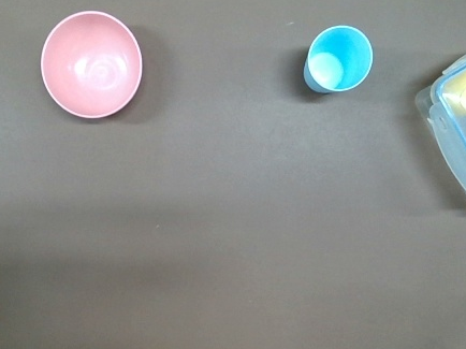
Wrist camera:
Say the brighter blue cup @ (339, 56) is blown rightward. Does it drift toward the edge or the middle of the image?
the edge

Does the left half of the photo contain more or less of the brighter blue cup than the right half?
less

